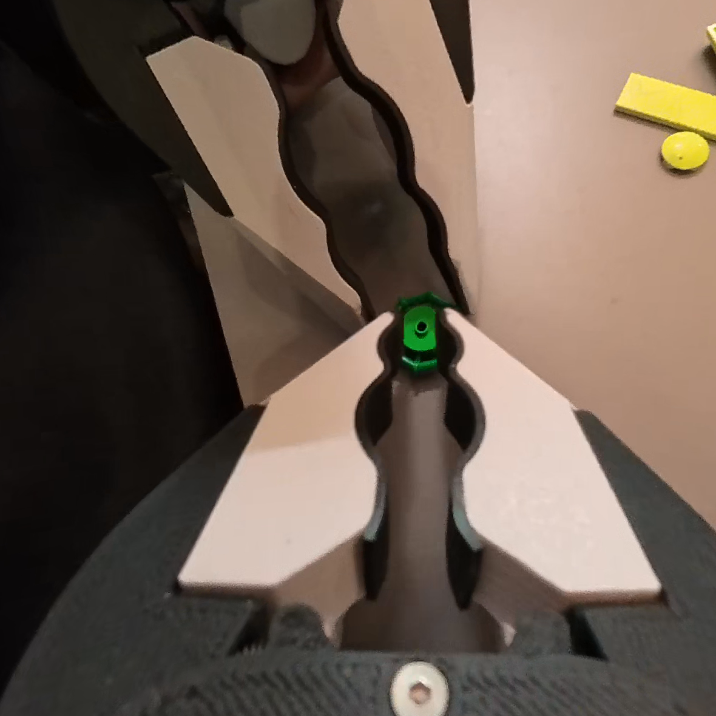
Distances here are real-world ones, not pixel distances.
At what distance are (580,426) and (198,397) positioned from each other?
145 mm

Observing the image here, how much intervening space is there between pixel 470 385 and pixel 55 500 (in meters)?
0.144

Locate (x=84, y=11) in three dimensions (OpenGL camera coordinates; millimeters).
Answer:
(-61, 79, -121)

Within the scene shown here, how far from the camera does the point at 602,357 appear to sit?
15.3cm

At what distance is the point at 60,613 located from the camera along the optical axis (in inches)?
2.62

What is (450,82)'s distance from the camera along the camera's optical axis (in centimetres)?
13.1

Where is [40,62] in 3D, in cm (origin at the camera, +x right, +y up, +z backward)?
(-12.7, 12.2, -22.1)

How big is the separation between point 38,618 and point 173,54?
0.164m

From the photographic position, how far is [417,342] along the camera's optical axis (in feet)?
0.543

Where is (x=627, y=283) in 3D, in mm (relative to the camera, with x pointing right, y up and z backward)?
(94, 26, -157)

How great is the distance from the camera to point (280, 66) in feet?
0.541

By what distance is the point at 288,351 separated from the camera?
184mm

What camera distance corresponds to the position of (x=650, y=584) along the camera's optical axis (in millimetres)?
59

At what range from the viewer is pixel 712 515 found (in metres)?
0.132

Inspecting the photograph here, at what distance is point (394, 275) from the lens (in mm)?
182

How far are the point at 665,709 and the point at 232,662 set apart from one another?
45 mm
